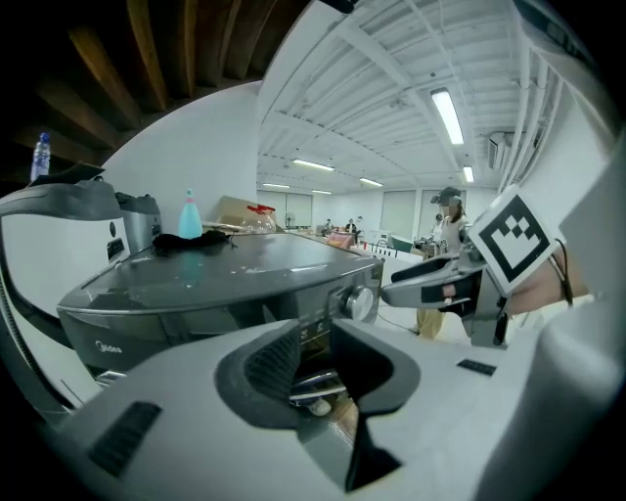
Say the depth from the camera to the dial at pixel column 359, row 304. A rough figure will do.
24 cm

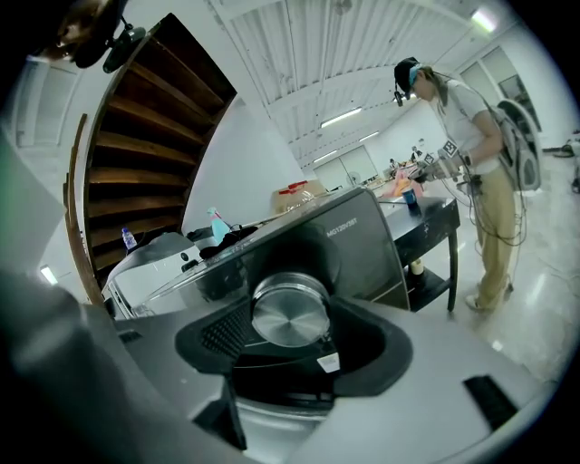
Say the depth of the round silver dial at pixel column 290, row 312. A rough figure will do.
9 cm

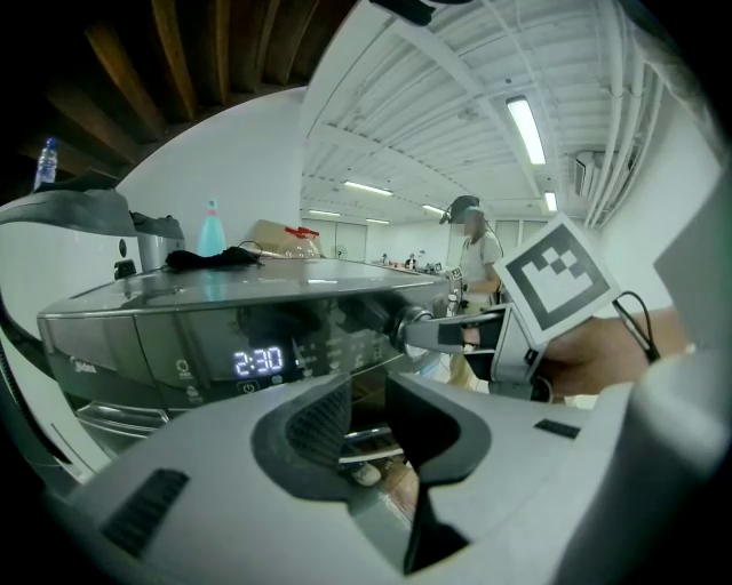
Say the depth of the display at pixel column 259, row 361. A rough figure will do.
12 cm

